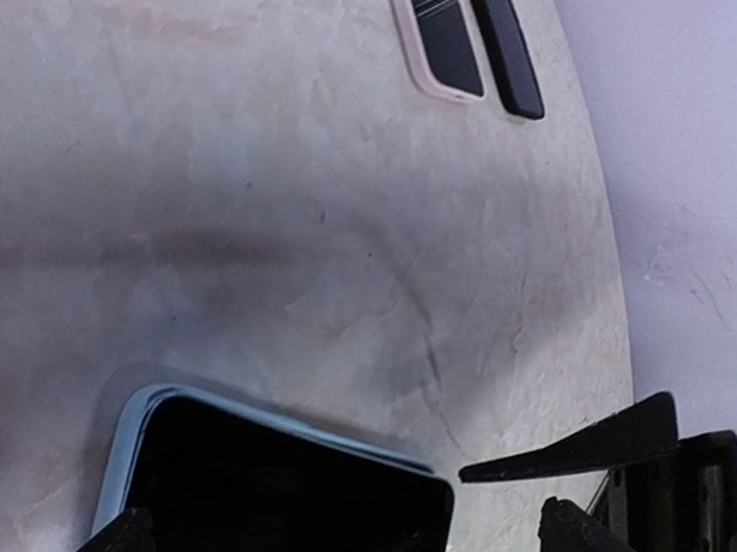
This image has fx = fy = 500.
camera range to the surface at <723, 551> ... 12.1 cm
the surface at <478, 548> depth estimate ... 26.7 cm
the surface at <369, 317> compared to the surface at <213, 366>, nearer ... the surface at <213, 366>
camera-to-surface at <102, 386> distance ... 12.6 cm
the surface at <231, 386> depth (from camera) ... 16.0 cm
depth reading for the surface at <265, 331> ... 17.4 cm
